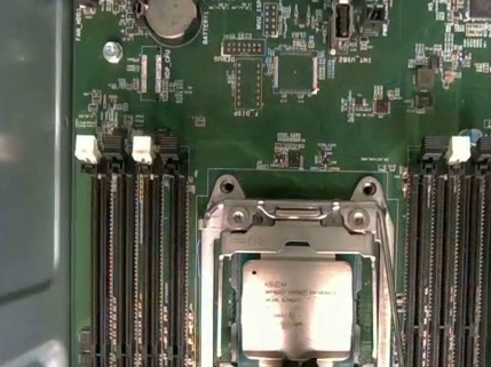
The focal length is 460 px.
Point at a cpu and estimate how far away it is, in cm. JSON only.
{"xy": [295, 309], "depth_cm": 17.5}
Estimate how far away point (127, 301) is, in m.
0.18
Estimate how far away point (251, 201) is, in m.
0.18
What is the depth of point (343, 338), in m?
0.18
